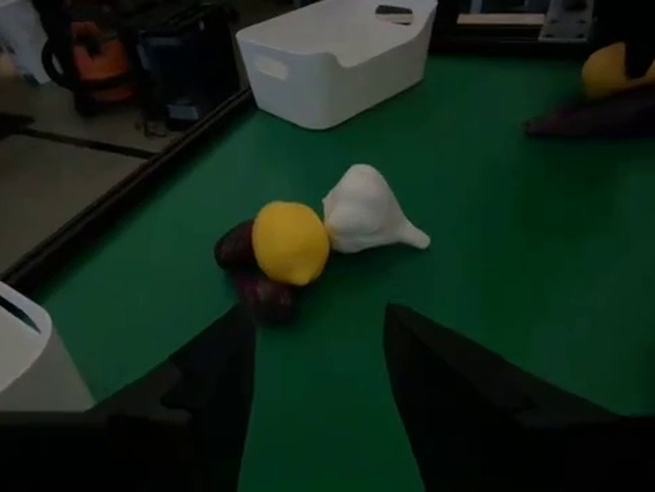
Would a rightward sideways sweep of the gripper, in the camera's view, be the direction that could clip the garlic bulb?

Yes

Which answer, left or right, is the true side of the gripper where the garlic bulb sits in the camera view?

Right

